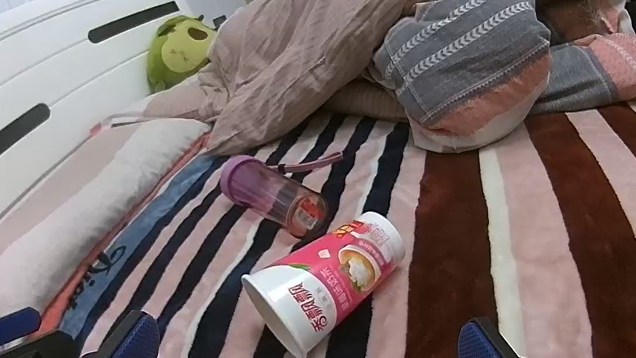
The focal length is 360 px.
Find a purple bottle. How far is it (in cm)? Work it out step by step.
Pixel: (254, 185)
Opposite edges: (263, 216), (285, 176)
Size in the image = √((285 - 263)² + (216 - 176)²) = 46 px
Actual size ≈ 5.5 cm
Distance from the camera = focal length · actual size / size in the image = 360 · 5.5 / 46 = 43.0 cm
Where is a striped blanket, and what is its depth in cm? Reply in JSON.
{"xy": [608, 238], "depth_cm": 24.1}
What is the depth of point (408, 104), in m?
0.472
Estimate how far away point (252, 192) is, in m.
0.468
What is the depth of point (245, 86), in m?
0.712
